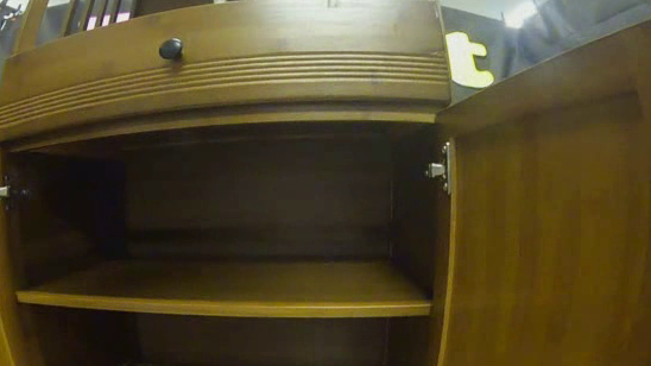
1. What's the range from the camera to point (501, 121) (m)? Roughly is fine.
From the lens, point (501, 121) is about 0.25 m away.
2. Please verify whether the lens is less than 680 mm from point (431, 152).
yes
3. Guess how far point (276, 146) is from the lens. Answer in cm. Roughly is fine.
Relative to the camera, point (276, 146) sits at a depth of 69 cm.
